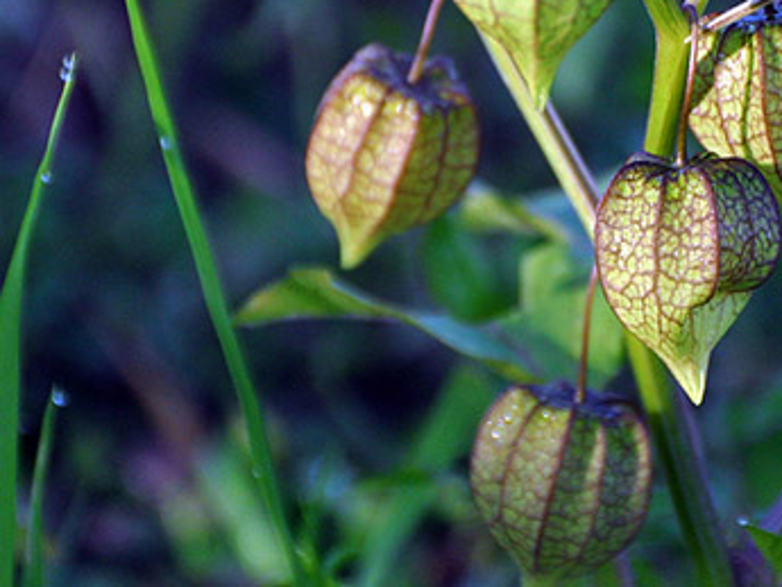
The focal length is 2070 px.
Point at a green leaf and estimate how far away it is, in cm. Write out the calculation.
Pixel: (366, 307)
Edge pixels: (261, 288), (533, 377)
Span in pixels = √((533 − 261)² + (377 − 288)²) = 286 px
Actual span ≈ 4.3 cm
Depth = focal length × actual span ÷ span in pixels = 2070 × 4.3 ÷ 286 = 31.1 cm
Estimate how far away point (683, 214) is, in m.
0.257
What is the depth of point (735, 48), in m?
0.267
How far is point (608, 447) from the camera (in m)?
0.283
